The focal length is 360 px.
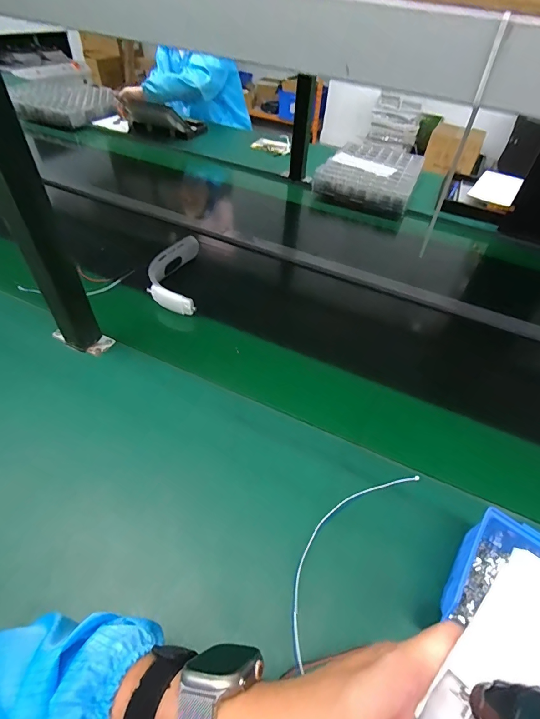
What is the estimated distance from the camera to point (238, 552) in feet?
1.29

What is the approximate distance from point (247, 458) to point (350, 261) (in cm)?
101.5

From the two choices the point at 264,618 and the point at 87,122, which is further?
the point at 87,122

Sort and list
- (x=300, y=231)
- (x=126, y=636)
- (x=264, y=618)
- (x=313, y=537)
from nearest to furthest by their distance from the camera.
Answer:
(x=126, y=636), (x=264, y=618), (x=313, y=537), (x=300, y=231)

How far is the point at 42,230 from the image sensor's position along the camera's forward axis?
0.48 metres

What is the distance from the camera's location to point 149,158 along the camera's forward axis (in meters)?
1.52

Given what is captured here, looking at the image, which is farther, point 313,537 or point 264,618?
point 313,537

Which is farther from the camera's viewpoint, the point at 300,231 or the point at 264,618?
the point at 300,231

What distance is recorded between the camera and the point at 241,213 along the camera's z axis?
186.4cm

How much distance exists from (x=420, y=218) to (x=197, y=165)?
1019mm

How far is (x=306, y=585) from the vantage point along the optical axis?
0.37 m

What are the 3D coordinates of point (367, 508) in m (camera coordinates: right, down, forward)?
(0.122, 0.186, 0.434)

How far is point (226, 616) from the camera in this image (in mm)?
354

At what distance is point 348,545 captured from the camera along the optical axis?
40.2cm

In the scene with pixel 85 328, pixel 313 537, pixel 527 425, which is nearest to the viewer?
pixel 313 537

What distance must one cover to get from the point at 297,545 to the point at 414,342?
122.7cm

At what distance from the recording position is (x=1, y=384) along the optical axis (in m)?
0.66

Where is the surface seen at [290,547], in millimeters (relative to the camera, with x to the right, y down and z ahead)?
(25, 213, 396)

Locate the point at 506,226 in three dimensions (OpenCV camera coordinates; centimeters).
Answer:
(70.0, -39.1, 102.7)

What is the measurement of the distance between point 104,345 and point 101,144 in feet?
4.37

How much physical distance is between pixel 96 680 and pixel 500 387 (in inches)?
35.80

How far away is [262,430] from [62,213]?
43.34 inches

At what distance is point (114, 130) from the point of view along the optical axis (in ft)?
4.84
